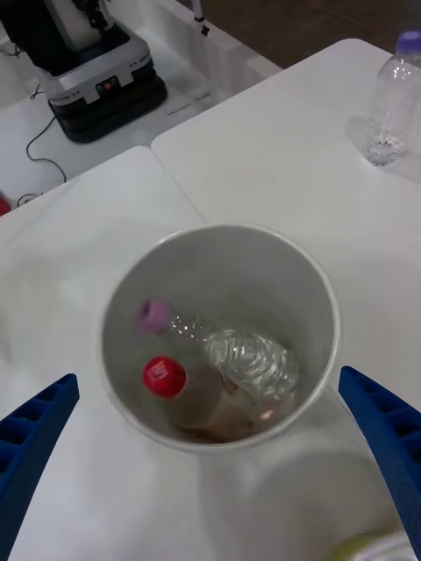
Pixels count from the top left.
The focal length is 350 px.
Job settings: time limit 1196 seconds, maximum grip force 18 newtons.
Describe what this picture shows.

A gripper's two fingers are above a white table with a round, pale bin holding two bottles, while another clear bottle stands on the table and a piece of equipment sits in the background.

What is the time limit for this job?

1196 seconds

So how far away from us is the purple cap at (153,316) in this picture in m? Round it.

Approximately 0.4 m.

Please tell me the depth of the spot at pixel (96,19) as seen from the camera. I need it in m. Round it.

Approximately 1.8 m.

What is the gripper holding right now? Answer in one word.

Nothing

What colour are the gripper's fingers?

The gripper's fingers are dark blue.

